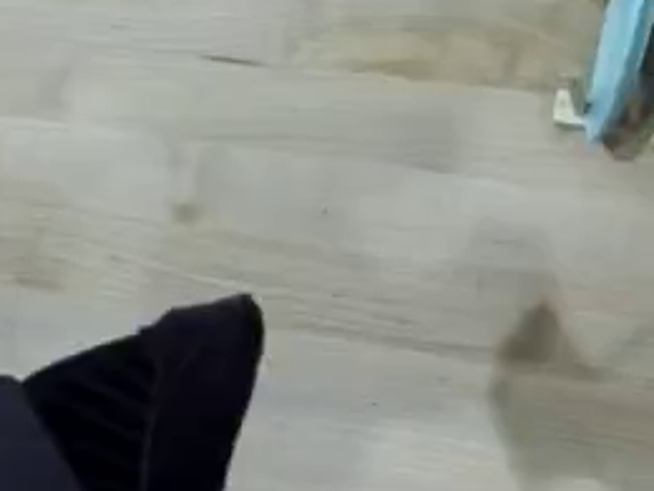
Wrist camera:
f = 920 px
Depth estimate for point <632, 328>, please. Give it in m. 0.424 meters
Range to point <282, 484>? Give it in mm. 471 millimeters
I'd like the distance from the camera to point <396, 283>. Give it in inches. 18.3 inches
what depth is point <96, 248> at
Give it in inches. 20.4 inches
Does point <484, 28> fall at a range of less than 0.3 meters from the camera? no
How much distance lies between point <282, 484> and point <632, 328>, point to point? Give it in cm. 19.1 centimeters
